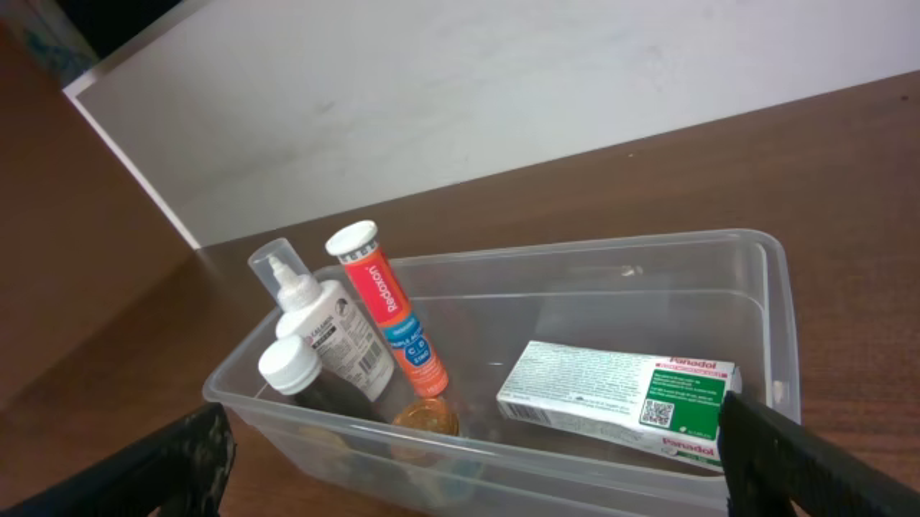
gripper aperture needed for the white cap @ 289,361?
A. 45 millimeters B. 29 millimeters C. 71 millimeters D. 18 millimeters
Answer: B. 29 millimeters
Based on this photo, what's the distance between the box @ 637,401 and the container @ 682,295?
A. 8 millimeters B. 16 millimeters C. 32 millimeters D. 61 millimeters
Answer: D. 61 millimeters
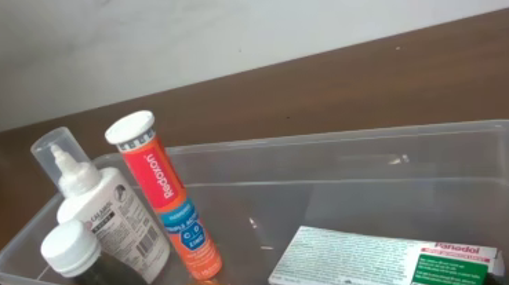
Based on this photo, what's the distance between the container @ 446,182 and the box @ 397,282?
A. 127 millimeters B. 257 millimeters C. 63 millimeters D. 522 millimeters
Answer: C. 63 millimeters
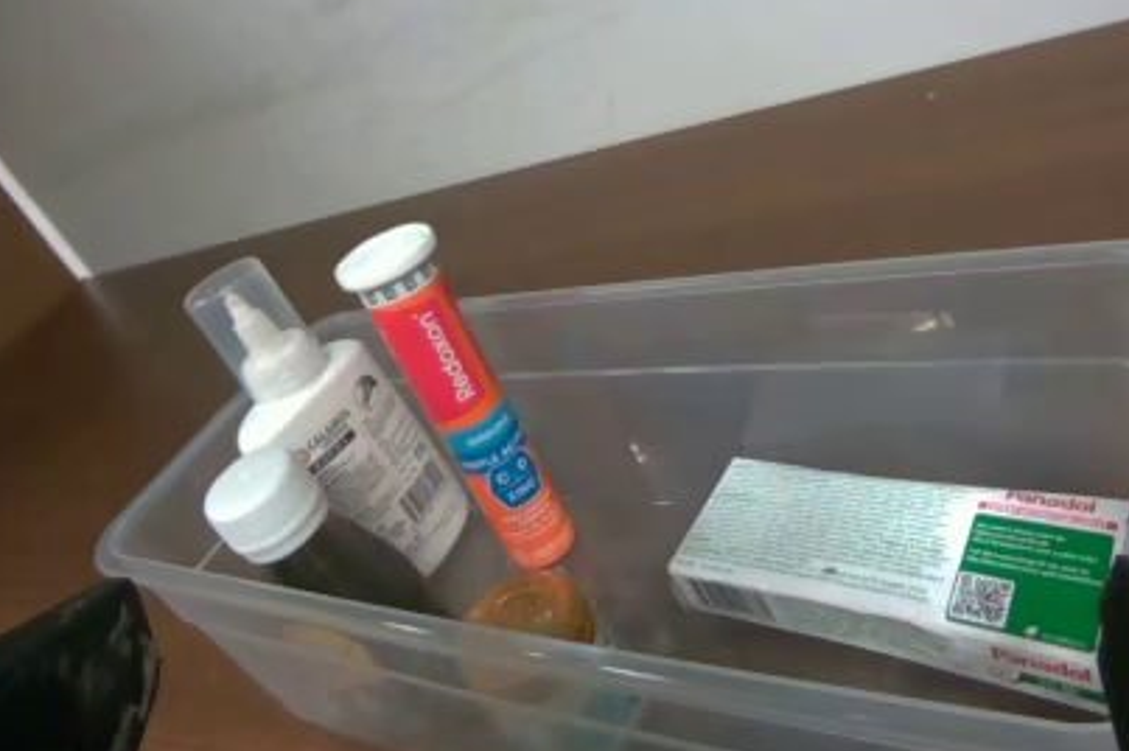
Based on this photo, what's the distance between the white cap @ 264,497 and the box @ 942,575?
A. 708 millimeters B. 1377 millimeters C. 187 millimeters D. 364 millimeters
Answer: C. 187 millimeters
